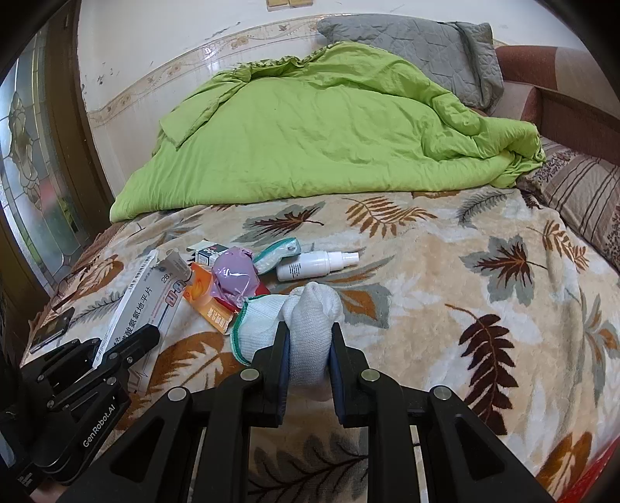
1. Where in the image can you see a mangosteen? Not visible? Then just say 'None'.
None
2. Is there a white spray bottle in view? Write 1 for yes and 0 for no.
1
3. Estimate the distance from the camera to the green cuff. Give it in cm. Not visible? Then just say 'None'.
16.1 centimetres
4. Which is nearer in depth, the teal packet or the spot at pixel (184, 248)? Not visible? Then just say 'None'.
The teal packet
